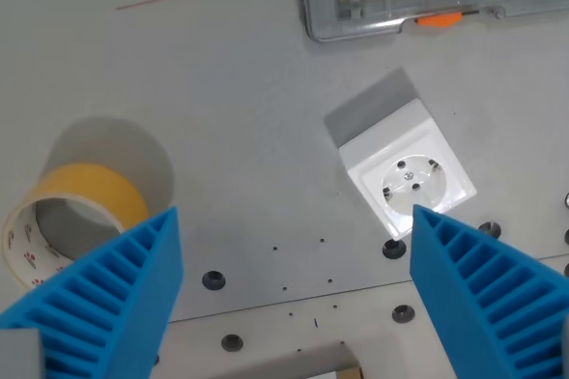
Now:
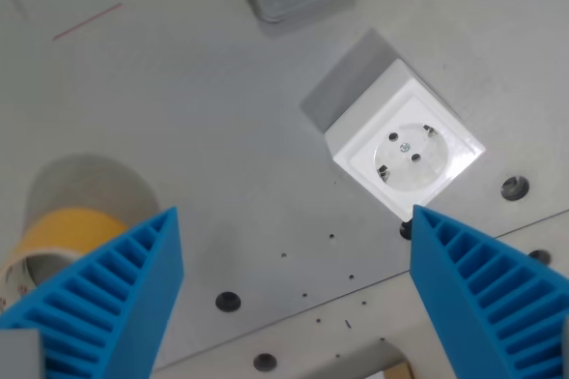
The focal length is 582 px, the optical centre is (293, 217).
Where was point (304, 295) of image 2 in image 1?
[284, 288]
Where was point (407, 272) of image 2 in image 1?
[380, 285]
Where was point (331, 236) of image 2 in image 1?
[321, 240]
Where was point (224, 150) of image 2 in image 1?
[246, 143]
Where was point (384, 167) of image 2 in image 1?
[387, 189]
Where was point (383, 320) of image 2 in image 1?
[347, 325]
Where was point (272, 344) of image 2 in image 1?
[243, 327]
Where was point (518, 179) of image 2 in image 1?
[492, 225]
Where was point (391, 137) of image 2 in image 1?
[399, 164]
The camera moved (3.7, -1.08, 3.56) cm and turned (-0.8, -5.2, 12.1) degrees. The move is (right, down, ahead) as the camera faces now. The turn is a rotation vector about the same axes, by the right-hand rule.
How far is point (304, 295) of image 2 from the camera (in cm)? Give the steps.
Same point in image 1: (284, 288)
Lens distortion: small
With the camera's turn undone = (284, 288) rotated by (0.8, 5.2, -12.1) degrees = (351, 275)
Parallax in x = 351 - 304 = 47 px
Pixels from centre = 351 - 293 = 58 px
Depth = (focal length * move right - pixels from centre * move ahead) / parallax = (582 * 3.7 - 58 * 3.56) / 47 = (2153.4 - 206.48) / 47 = 1946.92 / 47 = 41.4 cm
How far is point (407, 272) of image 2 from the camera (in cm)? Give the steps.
Same point in image 1: (380, 285)
Lens distortion: small
With the camera's turn undone = (380, 285) rotated by (0.8, 5.2, -12.1) degrees = (446, 252)
Parallax in x = 446 - 407 = 39 px
Pixels from centre = 446 - 293 = 153 px
Depth = (focal length * move right - pixels from centre * move ahead) / parallax = (582 * 3.7 - 153 * 3.56) / 39 = (2153.4 - 544.68) / 39 = 1608.72 / 39 = 41.2 cm
